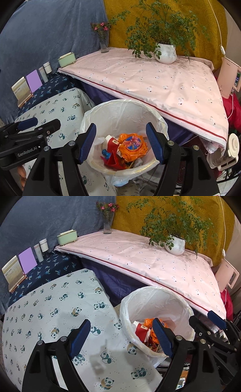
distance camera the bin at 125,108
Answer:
The range from the camera to the bin at 125,108 is 34.8 centimetres.
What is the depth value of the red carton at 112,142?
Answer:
The distance between the camera and the red carton at 112,142 comes out to 32.9 centimetres.
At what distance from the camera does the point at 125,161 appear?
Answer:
The distance between the lens and the point at 125,161 is 29.1 centimetres.
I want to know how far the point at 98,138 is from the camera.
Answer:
From the viewpoint of this photo, the point at 98,138 is 30.5 centimetres away.
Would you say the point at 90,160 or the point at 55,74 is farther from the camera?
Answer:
Between the point at 90,160 and the point at 55,74, the object deeper in the scene is the point at 55,74.
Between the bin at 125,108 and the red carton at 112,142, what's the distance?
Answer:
The 3D distance between the bin at 125,108 and the red carton at 112,142 comes to 13.9 centimetres.
